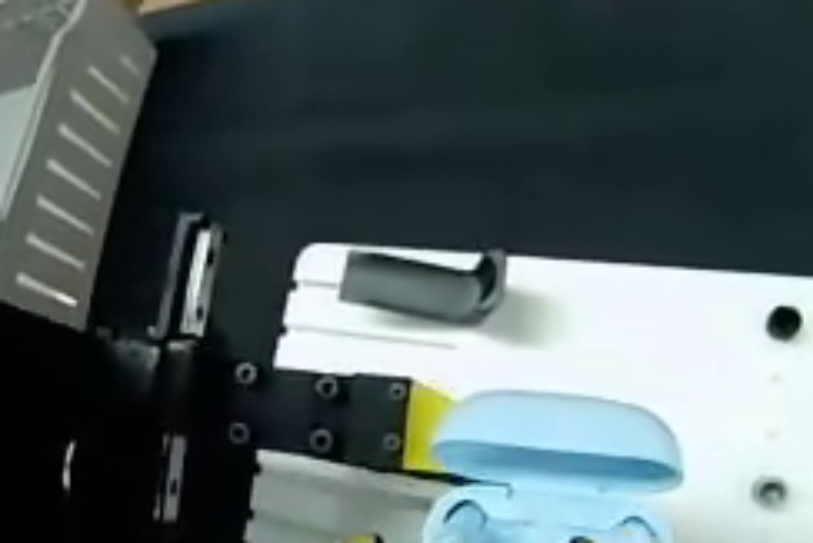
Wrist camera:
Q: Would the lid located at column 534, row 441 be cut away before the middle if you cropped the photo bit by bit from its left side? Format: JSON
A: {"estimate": "no"}
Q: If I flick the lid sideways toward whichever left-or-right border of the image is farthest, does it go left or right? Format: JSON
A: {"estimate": "left"}
